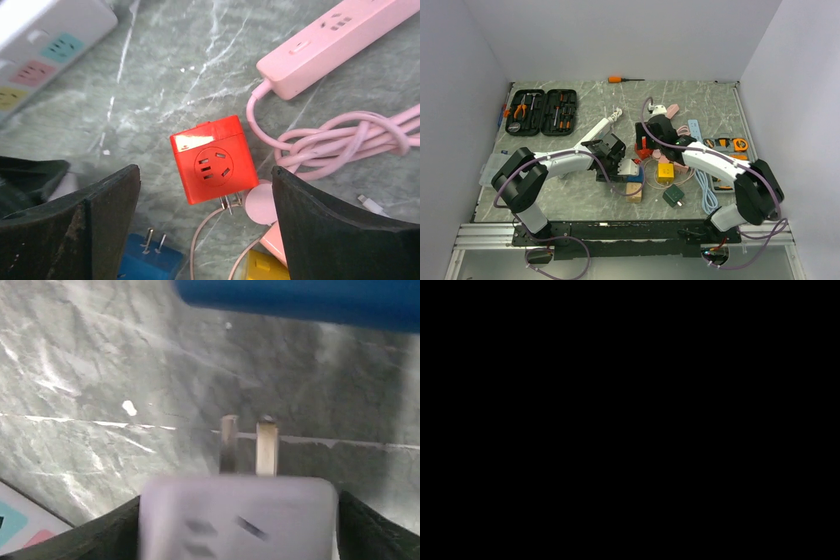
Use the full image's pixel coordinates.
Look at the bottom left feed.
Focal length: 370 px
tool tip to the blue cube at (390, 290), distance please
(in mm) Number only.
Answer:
110
